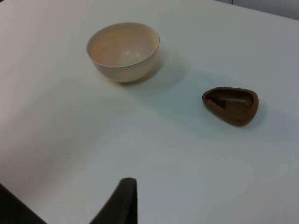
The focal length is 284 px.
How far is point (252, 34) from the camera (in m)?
0.657
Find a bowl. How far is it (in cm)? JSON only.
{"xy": [124, 51], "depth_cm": 63.0}
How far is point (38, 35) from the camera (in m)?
0.731
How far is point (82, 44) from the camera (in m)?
0.690
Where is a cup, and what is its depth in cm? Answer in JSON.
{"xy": [231, 105], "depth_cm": 50.9}
